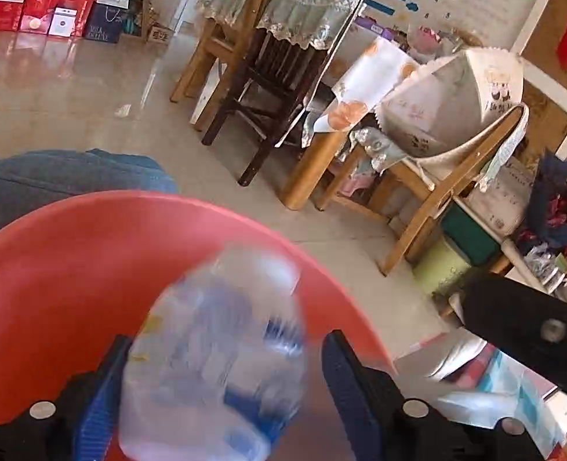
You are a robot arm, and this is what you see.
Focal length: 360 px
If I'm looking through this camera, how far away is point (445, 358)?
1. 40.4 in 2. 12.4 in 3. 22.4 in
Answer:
2.
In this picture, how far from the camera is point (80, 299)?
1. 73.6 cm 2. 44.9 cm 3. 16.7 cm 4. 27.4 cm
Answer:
3.
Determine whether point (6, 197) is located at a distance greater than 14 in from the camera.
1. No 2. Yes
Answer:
1.
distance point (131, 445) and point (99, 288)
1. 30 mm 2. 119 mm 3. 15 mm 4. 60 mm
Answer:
2.
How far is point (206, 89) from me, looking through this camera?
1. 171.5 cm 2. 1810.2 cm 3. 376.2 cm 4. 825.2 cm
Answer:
1.
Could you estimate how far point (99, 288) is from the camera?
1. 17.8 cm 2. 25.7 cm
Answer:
1.
